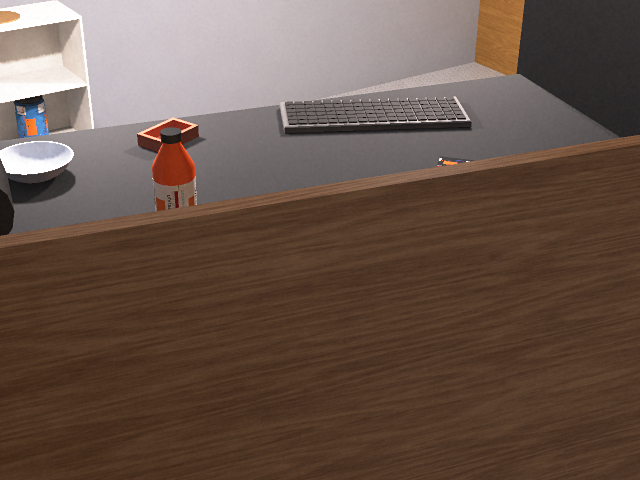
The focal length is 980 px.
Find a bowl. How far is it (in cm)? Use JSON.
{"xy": [35, 161], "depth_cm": 170.2}
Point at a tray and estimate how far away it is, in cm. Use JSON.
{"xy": [153, 137], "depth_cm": 175.8}
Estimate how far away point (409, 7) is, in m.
4.51
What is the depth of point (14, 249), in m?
0.76
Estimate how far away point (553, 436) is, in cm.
109.7
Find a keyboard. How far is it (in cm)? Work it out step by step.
Pixel: (373, 115)
Opposite edges: (282, 117), (464, 111)
Size in the image = √((464 − 282)² + (117 − 111)²) = 182 px
True size ≈ 35.3 cm
Distance = focal length × true size / size in the image = 980 × 35.3 / 182 = 190.1 cm
